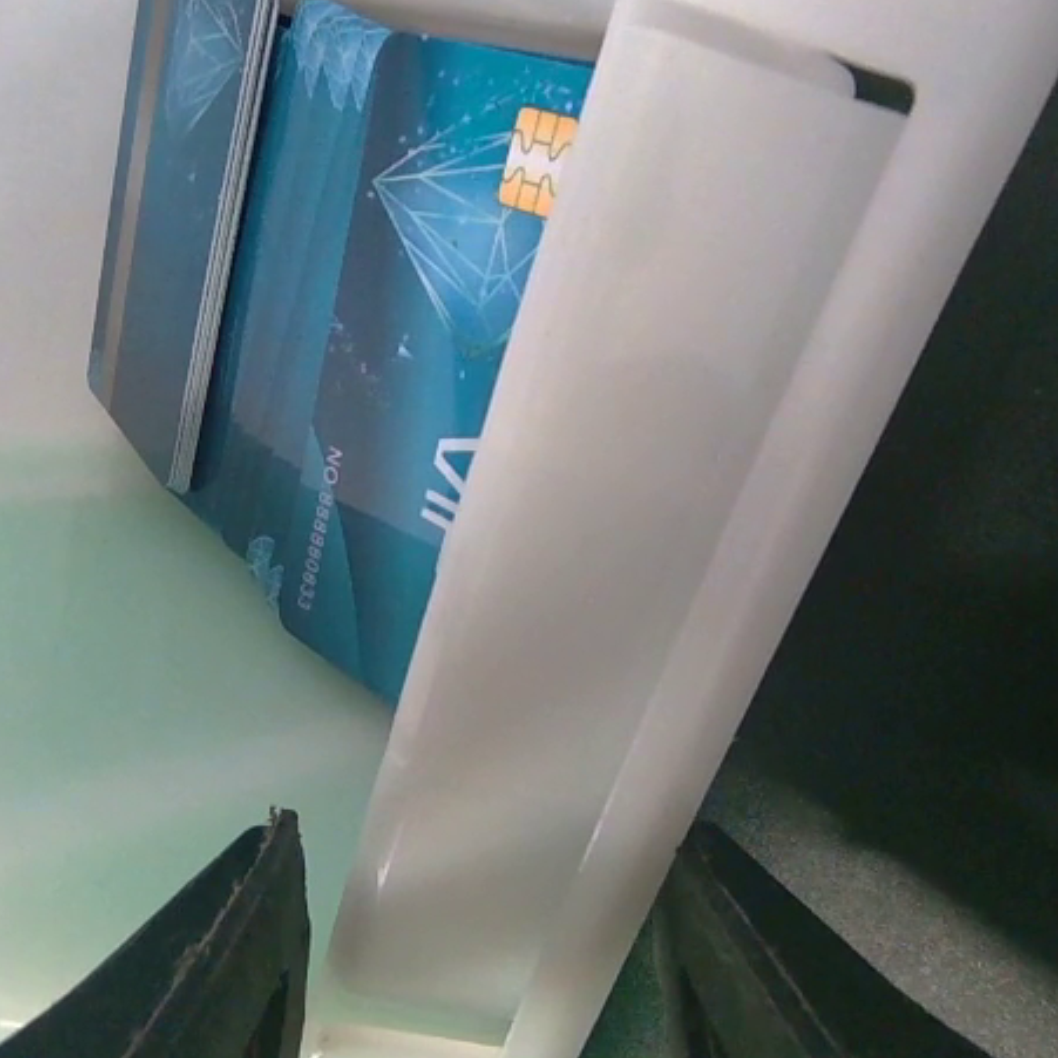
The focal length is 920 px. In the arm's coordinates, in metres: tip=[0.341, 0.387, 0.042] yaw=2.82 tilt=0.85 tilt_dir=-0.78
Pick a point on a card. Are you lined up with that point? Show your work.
Card: at (472, 125)
Spot straight below the gripper: (481, 871)
Offset right in the picture ≈ -0.017 m
Offset up in the picture ≈ 0.082 m
Picture right, in the arm's axes = (cos(yaw), sin(yaw)) = (cos(2.82), sin(2.82)) = (-0.949, 0.316)
Picture up, in the arm's axes = (-sin(yaw), cos(yaw)) = (-0.316, -0.949)
Move = offset right × picture right + offset up × picture up = -0.017 × (-0.949, 0.316) + 0.082 × (-0.316, -0.949) = (-0.010, -0.083) m
New position = tip + move = (0.341, 0.387) + (-0.010, -0.083) = (0.331, 0.304) m
Distance to move = √((-0.010)² + (-0.083)²) = 0.084 m
Lined up (within 0.02 m)? 0.084 ≥ 0.02, so no
